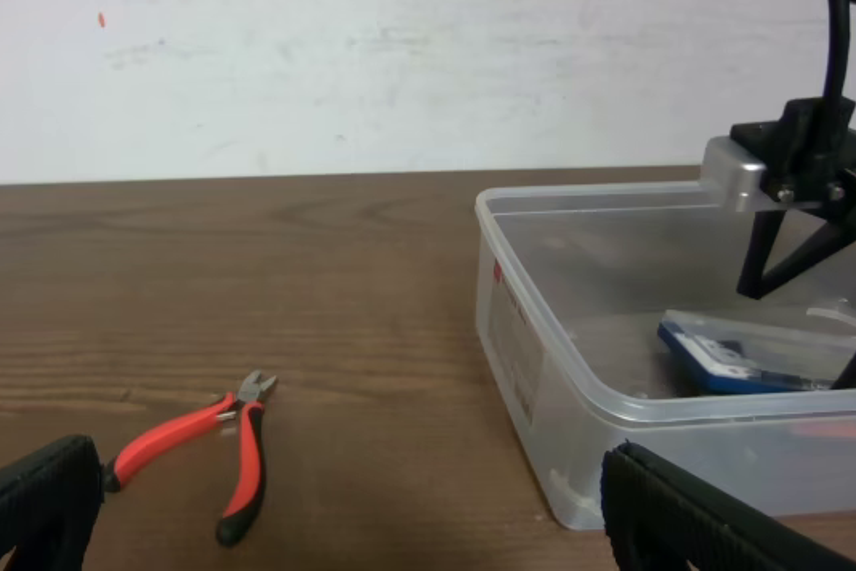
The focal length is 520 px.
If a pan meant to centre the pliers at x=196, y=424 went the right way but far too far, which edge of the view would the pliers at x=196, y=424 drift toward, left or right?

Right.

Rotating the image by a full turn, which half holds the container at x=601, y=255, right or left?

Right.

